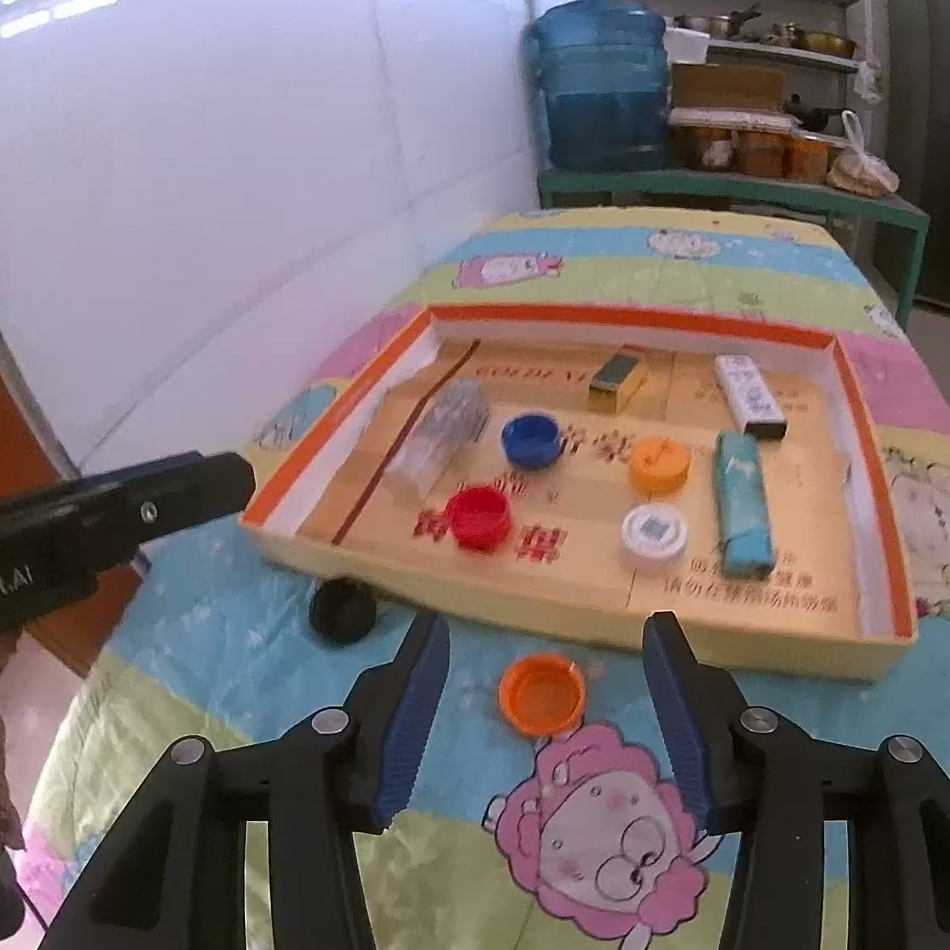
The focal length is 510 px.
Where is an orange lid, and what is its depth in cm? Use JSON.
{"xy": [542, 690], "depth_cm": 17.6}
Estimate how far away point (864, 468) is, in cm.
21.8
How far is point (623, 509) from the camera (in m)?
0.237
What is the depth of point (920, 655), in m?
0.165
